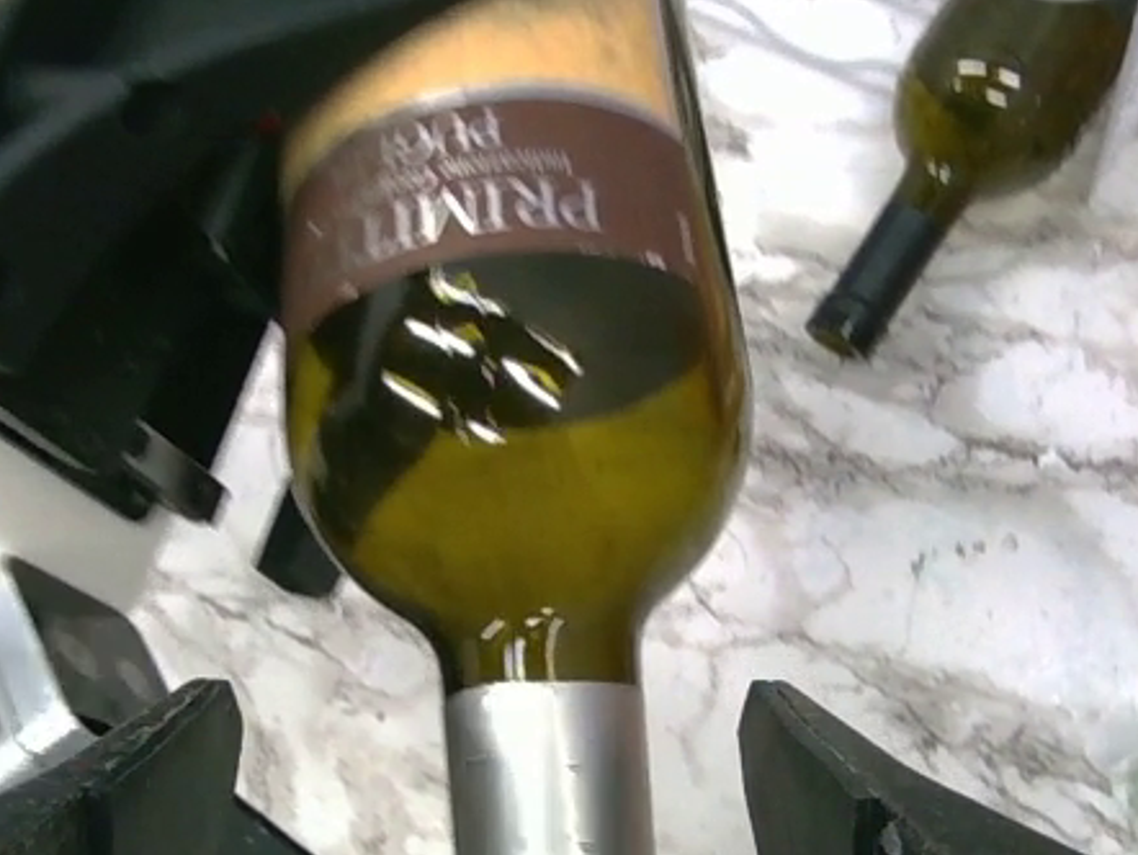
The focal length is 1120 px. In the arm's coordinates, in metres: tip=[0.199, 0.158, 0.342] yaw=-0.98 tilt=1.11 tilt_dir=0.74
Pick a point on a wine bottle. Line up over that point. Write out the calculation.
Wine bottle: at (516, 372)
Spot straight below the gripper: (499, 701)
Gap right in the picture ≈ 0.005 m
Gap up in the picture ≈ 0.042 m
Picture right, in the arm's axes = (cos(yaw), sin(yaw)) = (cos(-0.98), sin(-0.98)) = (0.557, -0.830)
Picture up, in the arm's axes = (-sin(yaw), cos(yaw)) = (0.830, 0.557)
Move = gap right · picture right + gap up · picture up = 0.005 · (0.557, -0.830) + 0.042 · (0.830, 0.557) = (0.038, 0.019) m
Target = tip + move = (0.199, 0.158) + (0.038, 0.019) = (0.237, 0.177) m
Distance to move = √(0.038² + 0.019²) = 0.042 m
Lined up before moving (within 0.02 m)? 0.042 ≥ 0.02, so no
